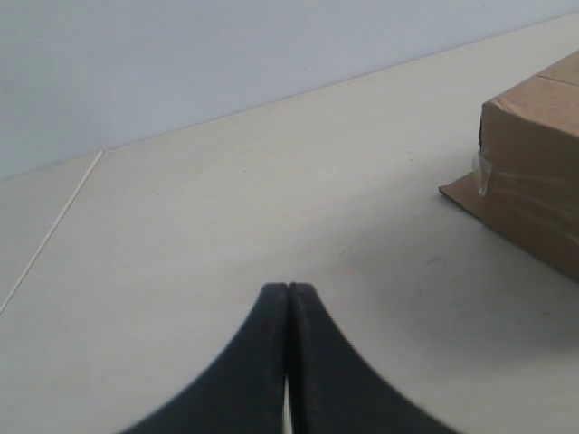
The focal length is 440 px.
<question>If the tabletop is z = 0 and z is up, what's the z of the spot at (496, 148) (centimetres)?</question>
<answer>7.7 cm</answer>
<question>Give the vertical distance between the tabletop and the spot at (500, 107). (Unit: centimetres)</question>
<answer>10.3 cm</answer>
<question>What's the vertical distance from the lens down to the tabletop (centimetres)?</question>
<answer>25.5 cm</answer>
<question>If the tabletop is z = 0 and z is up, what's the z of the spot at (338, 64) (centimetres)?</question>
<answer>2.7 cm</answer>
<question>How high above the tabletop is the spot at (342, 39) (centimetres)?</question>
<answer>5.9 cm</answer>
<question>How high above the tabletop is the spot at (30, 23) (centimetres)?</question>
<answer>20.2 cm</answer>
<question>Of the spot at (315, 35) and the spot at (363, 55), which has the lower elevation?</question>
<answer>The spot at (363, 55)</answer>
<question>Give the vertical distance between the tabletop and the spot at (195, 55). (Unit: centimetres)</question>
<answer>10.1 cm</answer>
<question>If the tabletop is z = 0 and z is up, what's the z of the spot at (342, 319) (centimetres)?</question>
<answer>0.0 cm</answer>
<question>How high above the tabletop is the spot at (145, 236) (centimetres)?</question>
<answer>0.0 cm</answer>
